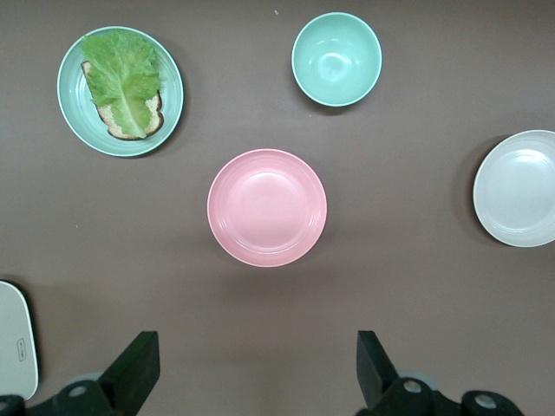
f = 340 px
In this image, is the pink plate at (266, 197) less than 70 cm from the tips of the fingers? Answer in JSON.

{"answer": true}

